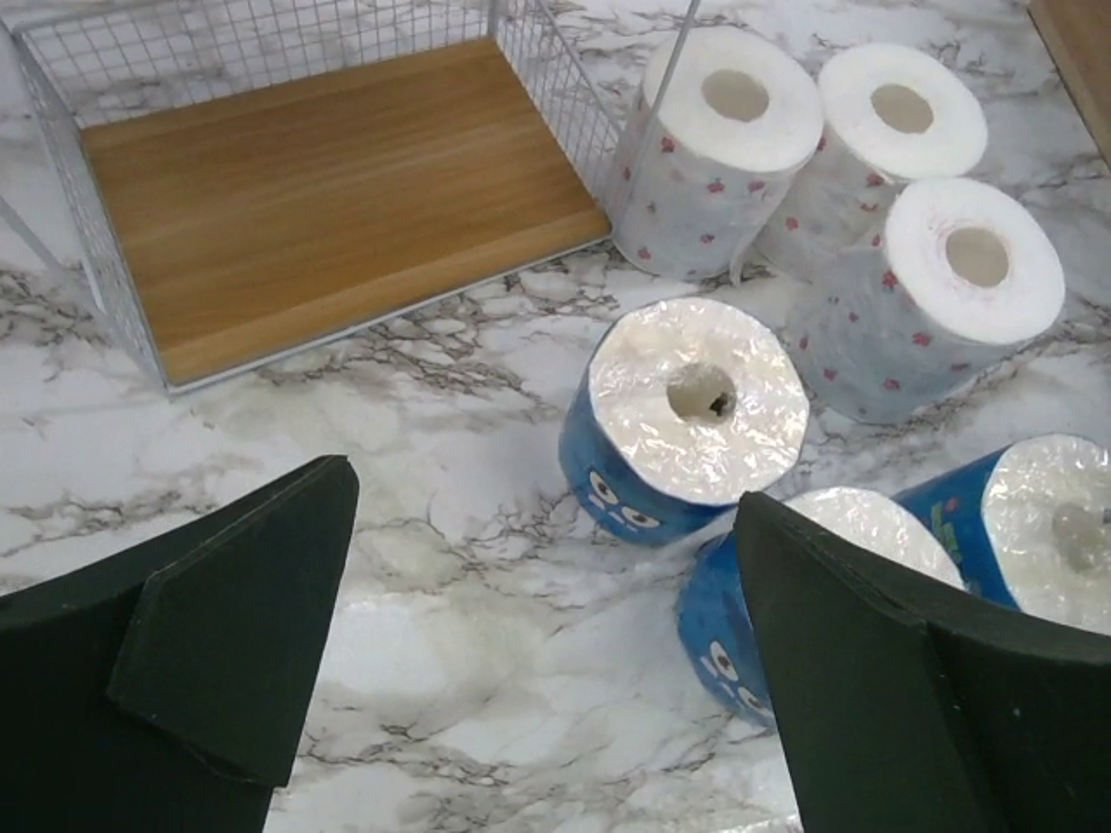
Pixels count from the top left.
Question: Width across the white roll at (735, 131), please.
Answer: Looks like 10.1 cm.

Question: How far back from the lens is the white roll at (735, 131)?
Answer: The depth is 37.9 cm.

